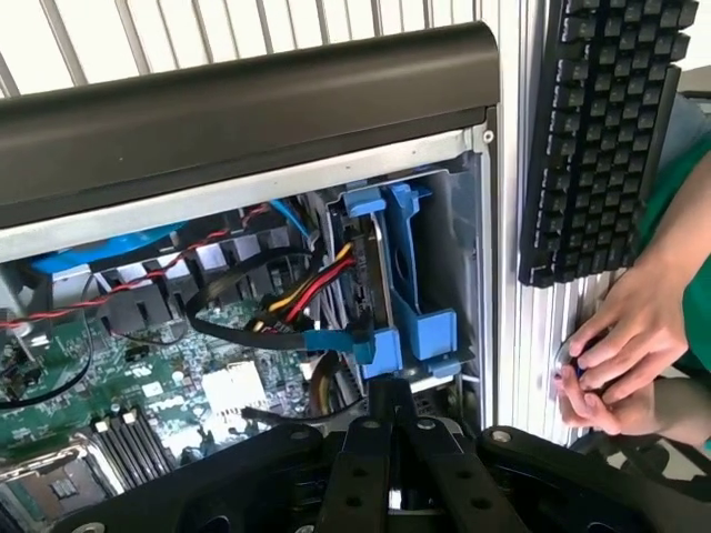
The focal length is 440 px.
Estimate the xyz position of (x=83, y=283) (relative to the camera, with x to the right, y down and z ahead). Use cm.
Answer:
(-19.5, 0.9, 31.2)

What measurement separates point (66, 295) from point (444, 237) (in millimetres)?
270

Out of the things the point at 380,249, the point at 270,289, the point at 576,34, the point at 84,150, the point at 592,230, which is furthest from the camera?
the point at 592,230

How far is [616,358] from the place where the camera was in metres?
0.443

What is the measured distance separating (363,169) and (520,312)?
348mm

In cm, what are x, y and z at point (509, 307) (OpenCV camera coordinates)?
(16.1, 3.7, 45.5)

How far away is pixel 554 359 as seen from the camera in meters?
0.509

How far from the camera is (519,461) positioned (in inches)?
3.57

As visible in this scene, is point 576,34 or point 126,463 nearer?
point 576,34

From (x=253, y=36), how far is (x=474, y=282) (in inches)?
8.65

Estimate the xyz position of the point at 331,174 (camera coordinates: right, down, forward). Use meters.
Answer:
(-0.009, -0.037, 0.169)

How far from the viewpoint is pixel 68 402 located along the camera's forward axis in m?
0.336

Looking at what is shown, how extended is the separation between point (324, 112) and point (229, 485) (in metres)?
0.125

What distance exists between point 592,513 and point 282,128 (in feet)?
0.463

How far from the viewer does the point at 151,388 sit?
350 mm

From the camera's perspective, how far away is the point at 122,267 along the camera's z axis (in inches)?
8.97

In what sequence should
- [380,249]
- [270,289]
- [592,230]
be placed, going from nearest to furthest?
[380,249] < [270,289] < [592,230]

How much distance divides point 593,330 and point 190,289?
41.3cm

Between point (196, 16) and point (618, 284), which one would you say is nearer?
point (196, 16)

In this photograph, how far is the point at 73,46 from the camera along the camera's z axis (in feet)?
0.878

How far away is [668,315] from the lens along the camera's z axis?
17.39 inches

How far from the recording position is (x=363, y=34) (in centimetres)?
31.0

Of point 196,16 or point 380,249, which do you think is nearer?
point 380,249
